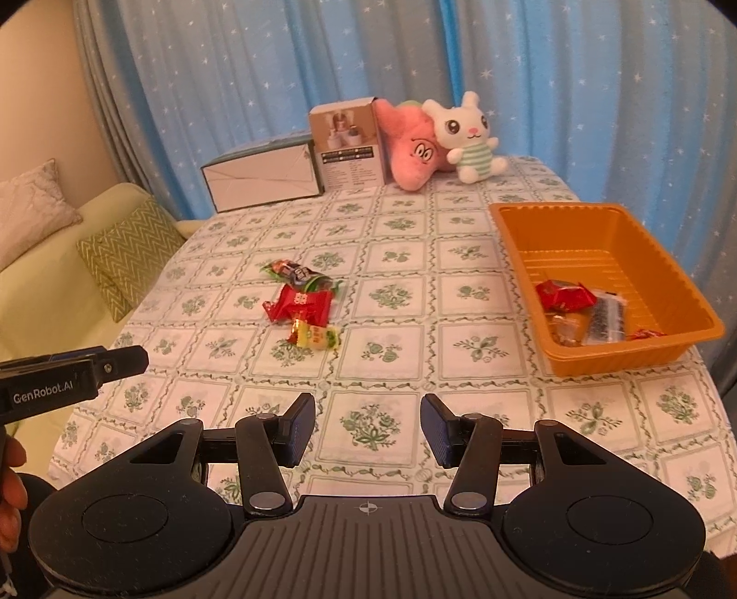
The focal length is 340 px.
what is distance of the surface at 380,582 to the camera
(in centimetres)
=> ~3.9 centimetres
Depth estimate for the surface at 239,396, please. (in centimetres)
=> ~33.8 centimetres
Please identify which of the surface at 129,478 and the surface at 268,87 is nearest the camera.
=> the surface at 129,478
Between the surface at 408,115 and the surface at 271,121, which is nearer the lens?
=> the surface at 408,115
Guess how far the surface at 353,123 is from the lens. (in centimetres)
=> ~60.6 centimetres
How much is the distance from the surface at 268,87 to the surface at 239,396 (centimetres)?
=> ~96.2 centimetres
